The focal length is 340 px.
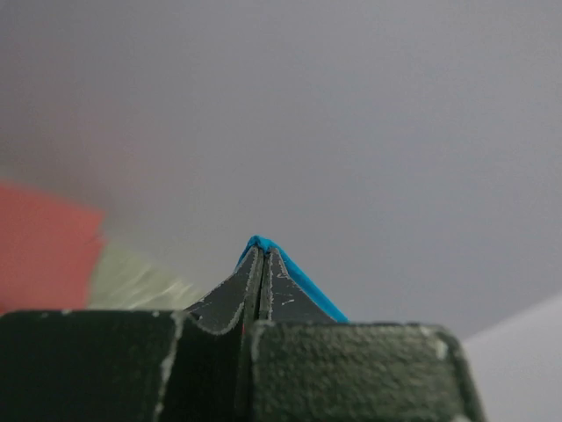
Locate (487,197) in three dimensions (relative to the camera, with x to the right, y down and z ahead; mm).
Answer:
(401, -31, 657)

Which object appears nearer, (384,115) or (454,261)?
(384,115)

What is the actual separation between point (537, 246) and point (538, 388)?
12.65 inches

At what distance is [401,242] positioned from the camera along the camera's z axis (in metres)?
0.73

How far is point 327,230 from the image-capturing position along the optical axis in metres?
0.71

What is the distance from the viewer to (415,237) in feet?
2.36

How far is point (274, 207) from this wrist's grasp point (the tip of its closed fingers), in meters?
0.53

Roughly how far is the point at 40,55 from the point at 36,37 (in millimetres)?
25

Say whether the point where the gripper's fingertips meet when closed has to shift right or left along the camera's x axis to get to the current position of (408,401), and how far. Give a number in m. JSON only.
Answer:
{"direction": "right", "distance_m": 0.017}

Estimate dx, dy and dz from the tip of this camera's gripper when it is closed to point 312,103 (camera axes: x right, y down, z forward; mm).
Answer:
(59, -196, 408)

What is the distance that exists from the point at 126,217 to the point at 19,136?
0.22 m

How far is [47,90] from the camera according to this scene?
542mm

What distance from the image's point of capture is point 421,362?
0.101 ft

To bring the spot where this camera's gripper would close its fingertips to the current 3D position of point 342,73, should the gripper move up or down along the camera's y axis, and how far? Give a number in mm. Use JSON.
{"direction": "up", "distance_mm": 234}

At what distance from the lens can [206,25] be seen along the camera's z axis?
49.0 centimetres

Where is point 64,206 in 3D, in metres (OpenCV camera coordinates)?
(-0.367, -0.012, 0.581)

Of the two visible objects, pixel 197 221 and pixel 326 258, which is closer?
pixel 197 221

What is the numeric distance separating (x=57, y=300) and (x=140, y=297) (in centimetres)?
19.9

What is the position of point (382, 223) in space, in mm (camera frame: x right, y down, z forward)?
(209, 21, 699)

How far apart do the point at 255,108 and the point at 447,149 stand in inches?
13.49

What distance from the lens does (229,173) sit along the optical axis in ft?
2.07

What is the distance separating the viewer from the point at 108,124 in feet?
1.89

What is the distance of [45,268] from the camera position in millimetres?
502

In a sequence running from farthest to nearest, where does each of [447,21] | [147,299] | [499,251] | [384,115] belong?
1. [499,251]
2. [147,299]
3. [384,115]
4. [447,21]

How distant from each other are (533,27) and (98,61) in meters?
0.64

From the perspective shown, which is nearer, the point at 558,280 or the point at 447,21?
the point at 447,21

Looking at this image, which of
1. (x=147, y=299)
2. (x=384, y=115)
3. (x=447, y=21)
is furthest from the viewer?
(x=147, y=299)
